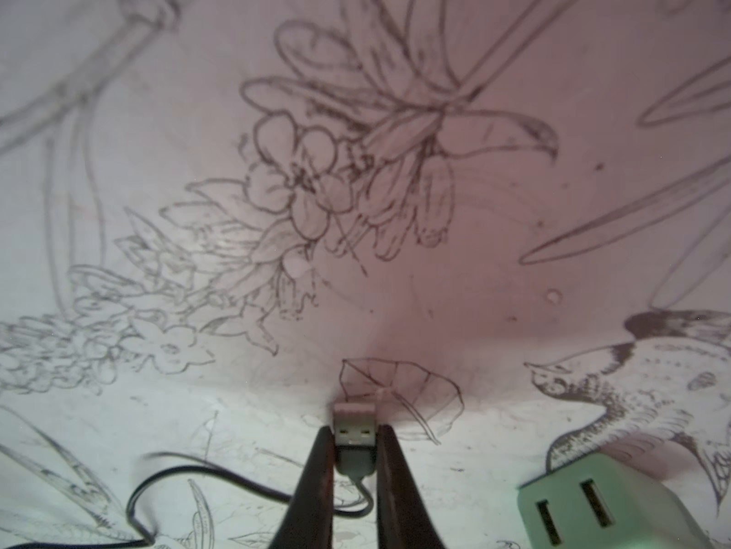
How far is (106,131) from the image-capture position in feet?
0.170

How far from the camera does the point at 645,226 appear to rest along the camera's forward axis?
6.6 cm

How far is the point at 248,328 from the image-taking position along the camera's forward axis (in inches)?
3.04

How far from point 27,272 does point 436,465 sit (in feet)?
0.432

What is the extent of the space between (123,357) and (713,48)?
13.5 centimetres

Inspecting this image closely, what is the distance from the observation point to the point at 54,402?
0.090 metres

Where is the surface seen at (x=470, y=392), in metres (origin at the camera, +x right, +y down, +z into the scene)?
(0.031, 0.033, 0.094)

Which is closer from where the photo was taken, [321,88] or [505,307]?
[321,88]

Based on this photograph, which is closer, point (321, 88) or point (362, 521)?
point (321, 88)

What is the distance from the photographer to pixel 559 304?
7.6cm

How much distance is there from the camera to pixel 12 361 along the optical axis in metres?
0.081

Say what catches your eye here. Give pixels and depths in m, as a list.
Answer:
- USB plug (354, 456): 0.098 m
- table (397, 191): 0.060 m

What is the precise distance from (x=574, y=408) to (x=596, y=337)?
3.0 centimetres

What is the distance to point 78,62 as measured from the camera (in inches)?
1.82

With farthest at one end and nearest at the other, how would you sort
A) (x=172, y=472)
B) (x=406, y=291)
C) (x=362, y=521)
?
(x=362, y=521)
(x=172, y=472)
(x=406, y=291)

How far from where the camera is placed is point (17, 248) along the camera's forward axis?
6.3cm

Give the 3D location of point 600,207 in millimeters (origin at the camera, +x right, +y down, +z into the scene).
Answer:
(47, -13, 63)

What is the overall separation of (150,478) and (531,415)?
140 millimetres
